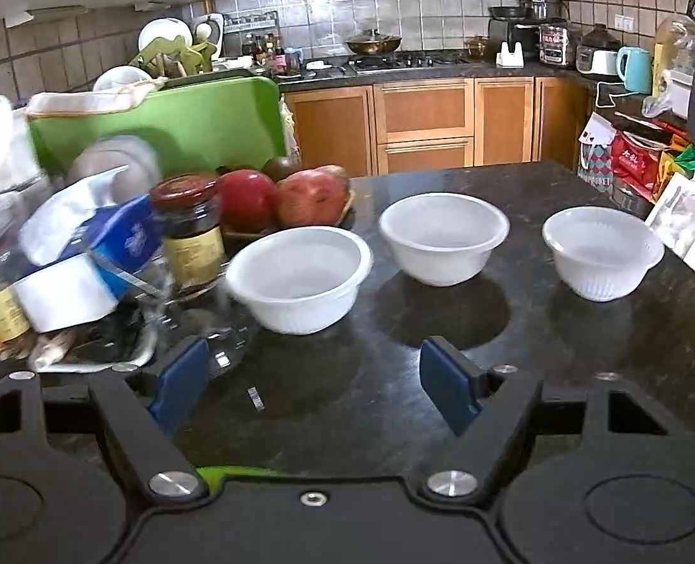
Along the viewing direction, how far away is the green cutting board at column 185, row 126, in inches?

23.4 in.

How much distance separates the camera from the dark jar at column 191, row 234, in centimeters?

Somewhere near 38.0 cm.

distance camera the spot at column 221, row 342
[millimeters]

I'd say 366 mm.

